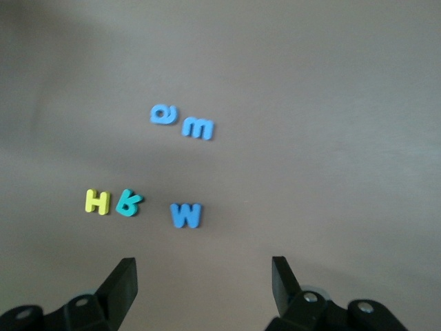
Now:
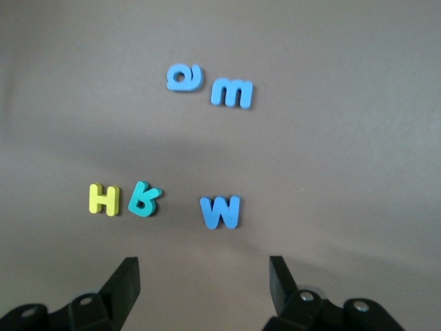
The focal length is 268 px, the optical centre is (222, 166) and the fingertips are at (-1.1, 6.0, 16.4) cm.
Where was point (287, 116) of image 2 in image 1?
[237, 148]
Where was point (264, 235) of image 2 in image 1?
[218, 235]
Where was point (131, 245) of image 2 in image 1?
[117, 238]
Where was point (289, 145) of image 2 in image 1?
[237, 168]
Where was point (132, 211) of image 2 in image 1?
[119, 211]
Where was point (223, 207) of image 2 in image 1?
[187, 211]
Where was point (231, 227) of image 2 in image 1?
[193, 227]
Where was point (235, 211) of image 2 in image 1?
[196, 215]
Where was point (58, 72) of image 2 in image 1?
[71, 101]
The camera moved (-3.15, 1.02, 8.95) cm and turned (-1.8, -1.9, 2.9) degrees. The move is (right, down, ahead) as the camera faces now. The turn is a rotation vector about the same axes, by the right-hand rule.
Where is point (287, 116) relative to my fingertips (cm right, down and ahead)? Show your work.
Match in image 1: (237, 148)
Lens distortion: small
Without the rotation = (237, 148) rotated by (1.8, 1.9, -2.9) degrees = (245, 139)
Disparity in x = 245 - 287 = -42 px
Pixels from centre = 245 - 222 = 23 px
Depth = (focal length * move right - pixels from centre * move ahead) / disparity = (268 * (-3.15) - 23 * 8.95) / (-42) = (-844.2 - 205.85) / (-42) = -1050.05 / (-42) = 25.0 cm
Right of the camera = (x - centre x) * depth / focal length = (287 - 222) * 25.0 / 268 = 6.1 cm
Down from the camera = (y - centre y) * depth / focal length = (116 - 166) * 25.0 / 268 = -4.7 cm
Offset = (right, down, depth) - fingertips = (6.1, -4.7, 25.0) - (-1.1, 6.0, 16.4) = (7.2, -10.7, 8.6) cm
Between the fingers? no
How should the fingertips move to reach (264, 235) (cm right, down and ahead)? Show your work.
Match in image 1: (218, 235)
Lens distortion: small
Without the rotation = (218, 235) rotated by (1.8, 1.9, -2.9) degrees = (230, 226)
Disparity in x = 230 - 264 = -34 px
Pixels from centre = 230 - 222 = 8 px
Depth = (focal length * move right - pixels from centre * move ahead) / disparity = (268 * (-3.15) - 8 * 8.95) / (-34) = (-844.2 - 71.6) / (-34) = -915.8 / (-34) = 26.9 cm
Right of the camera = (x - centre x) * depth / focal length = (264 - 222) * 26.9 / 268 = 4.2 cm
Down from the camera = (y - centre y) * depth / focal length = (235 - 166) * 26.9 / 268 = 6.9 cm
Offset = (right, down, depth) - fingertips = (4.2, 6.9, 26.9) - (-1.1, 6.0, 16.4) = (5.3, 0.9, 10.5) cm
Between the fingers? no
